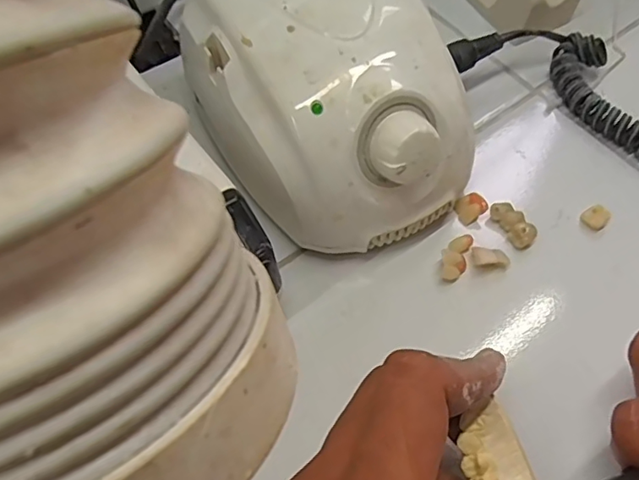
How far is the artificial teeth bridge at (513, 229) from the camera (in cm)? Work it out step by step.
Edges: (493, 203), (531, 246)
Physical size ≈ 2.8 cm
Size in the image = √((531 − 493)² + (246 − 203)²) = 57 px
Focal length ≈ 550 px
Distance from the camera = focal length × physical size ÷ size in the image = 550 × 2.8 ÷ 57 = 27.0 cm
